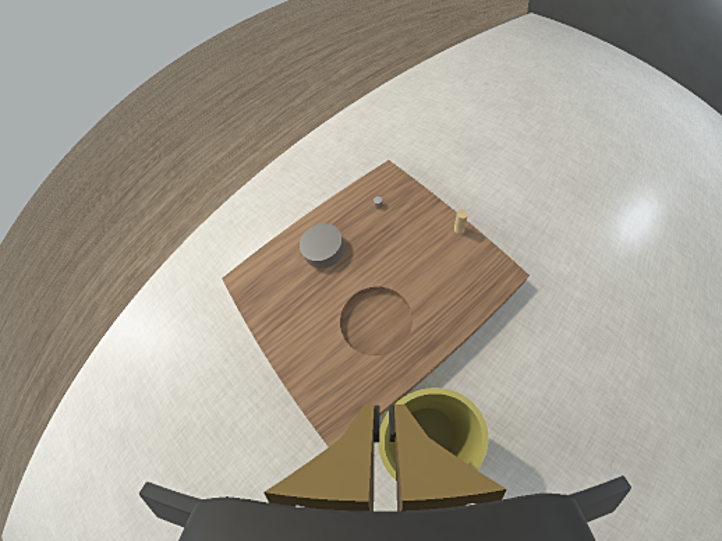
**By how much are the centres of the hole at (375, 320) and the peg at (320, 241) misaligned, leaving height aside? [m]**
0.075

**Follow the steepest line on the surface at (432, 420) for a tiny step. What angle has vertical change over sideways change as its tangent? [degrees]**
0

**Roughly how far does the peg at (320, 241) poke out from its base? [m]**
0.012

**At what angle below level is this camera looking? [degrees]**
61

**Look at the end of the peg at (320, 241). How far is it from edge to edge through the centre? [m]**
0.035

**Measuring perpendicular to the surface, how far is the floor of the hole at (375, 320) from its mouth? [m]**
0.007

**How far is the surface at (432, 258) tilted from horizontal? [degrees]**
0

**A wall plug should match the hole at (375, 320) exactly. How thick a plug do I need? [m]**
0.052

